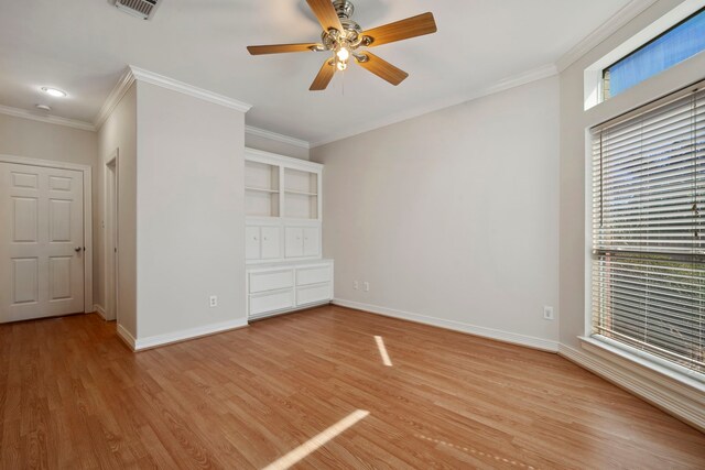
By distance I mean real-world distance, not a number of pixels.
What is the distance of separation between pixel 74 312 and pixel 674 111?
671cm

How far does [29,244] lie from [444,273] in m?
5.30

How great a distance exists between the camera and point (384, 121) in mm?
4258

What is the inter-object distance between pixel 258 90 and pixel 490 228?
9.65 ft

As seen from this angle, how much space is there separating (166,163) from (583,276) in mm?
4027

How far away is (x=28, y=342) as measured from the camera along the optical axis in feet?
10.5

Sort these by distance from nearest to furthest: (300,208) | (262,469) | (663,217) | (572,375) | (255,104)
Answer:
(262,469)
(663,217)
(572,375)
(255,104)
(300,208)

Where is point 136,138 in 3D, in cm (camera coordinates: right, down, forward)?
(-210, -94, 301)

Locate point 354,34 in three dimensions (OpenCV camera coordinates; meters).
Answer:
(0.01, -1.36, 2.10)

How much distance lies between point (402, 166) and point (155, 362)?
3418 millimetres

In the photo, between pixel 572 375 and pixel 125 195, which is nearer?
pixel 572 375

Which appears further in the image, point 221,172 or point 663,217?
point 221,172

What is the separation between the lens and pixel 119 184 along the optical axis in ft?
11.2

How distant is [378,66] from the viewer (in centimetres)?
243

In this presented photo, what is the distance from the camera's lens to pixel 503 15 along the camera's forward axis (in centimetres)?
225

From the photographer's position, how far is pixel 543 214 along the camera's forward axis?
297cm

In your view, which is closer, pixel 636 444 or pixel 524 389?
pixel 636 444

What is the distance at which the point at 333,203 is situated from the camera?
5.00 meters

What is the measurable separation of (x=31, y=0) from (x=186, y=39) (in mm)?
909

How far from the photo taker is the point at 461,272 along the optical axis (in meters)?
3.54

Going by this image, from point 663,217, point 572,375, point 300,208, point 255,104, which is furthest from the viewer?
point 300,208

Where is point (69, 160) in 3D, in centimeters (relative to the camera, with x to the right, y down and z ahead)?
(-391, -104, 429)

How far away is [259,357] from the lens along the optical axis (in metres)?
2.84
